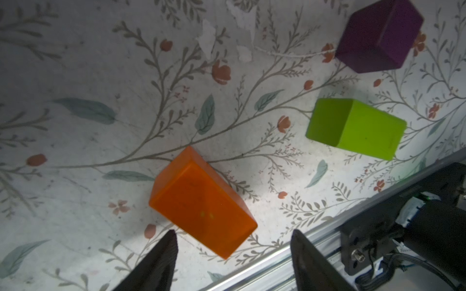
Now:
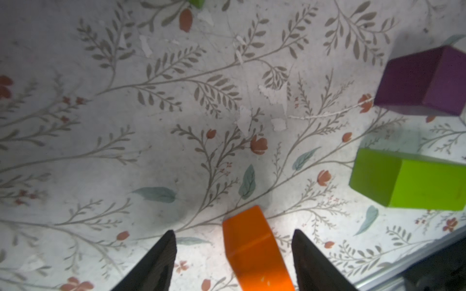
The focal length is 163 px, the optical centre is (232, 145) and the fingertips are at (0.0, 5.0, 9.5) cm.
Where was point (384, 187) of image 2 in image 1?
[335, 129]
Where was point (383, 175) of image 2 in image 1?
[336, 118]
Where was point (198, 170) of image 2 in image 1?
[147, 89]
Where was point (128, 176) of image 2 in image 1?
[47, 78]
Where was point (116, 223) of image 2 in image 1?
[27, 141]
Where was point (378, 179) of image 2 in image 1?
[331, 123]
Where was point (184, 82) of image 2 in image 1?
out of view
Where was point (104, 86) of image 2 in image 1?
out of view
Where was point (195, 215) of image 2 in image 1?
[141, 145]
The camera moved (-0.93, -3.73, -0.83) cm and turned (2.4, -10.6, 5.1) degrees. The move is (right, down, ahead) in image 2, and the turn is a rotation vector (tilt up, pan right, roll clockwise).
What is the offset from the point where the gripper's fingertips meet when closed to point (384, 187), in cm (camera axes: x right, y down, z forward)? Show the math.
In image 1: (335, 129)
Lens distortion: small
Without the rotation = (335, 129) rotated by (-2.4, 10.6, -5.1) degrees = (381, 122)
Disparity in y = 122 − 187 = -65 px
Pixels from centre = 122 − 145 = -23 px
Depth = (focal length × move down − pixels from centre × move ahead) ÷ disparity = (163 × (-3.73) − (-23) × (-0.83)) ÷ (-65) = (-607.99 − 19.09) ÷ (-65) = -627.08 ÷ (-65) = 9.6 cm
Right of the camera ≈ 9.0 cm
Down from the camera ≈ 2.3 cm
From the fingertips = (right, down, depth) − fingertips = (9.0, 2.3, 9.6) − (0.0, 5.0, 9.5) = (9.0, -2.7, 0.1) cm
Between the fingers? no
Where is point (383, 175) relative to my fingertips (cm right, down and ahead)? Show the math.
In image 1: (336, 118)
Lens distortion: small
Without the rotation = (336, 118) rotated by (-2.4, 10.6, -5.1) degrees = (380, 110)
Disparity in y = 110 − 175 = -65 px
Pixels from centre = 110 − 145 = -35 px
Depth = (focal length × move down − pixels from centre × move ahead) ÷ disparity = (163 × (-3.73) − (-35) × (-0.83)) ÷ (-65) = (-607.99 − 29.05) ÷ (-65) = -637.04 ÷ (-65) = 9.8 cm
Right of the camera = (x − centre x) × depth ÷ focal length = (383 − 232) × 9.8 ÷ 163 = 9.1 cm
Down from the camera = (y − centre y) × depth ÷ focal length = (175 − 145) × 9.8 ÷ 163 = 1.8 cm
From the fingertips = (right, down, depth) − fingertips = (9.1, 1.8, 9.8) − (0.0, 5.0, 9.5) = (9.1, -3.2, 0.3) cm
Between the fingers? no
